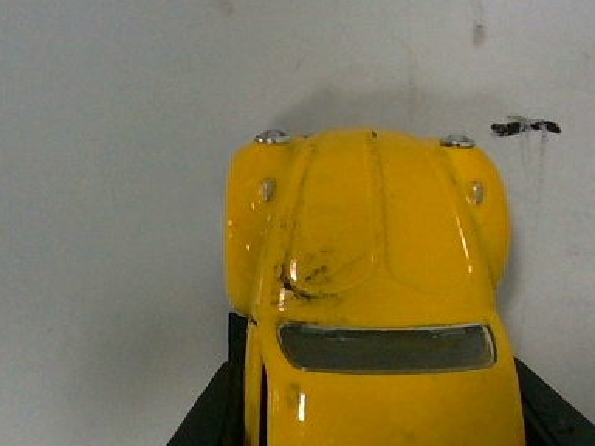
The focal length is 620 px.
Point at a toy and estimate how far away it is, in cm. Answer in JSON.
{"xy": [381, 367], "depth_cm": 7.9}
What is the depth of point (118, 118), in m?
0.121
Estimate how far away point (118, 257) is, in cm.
11.6
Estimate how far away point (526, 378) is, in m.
0.090
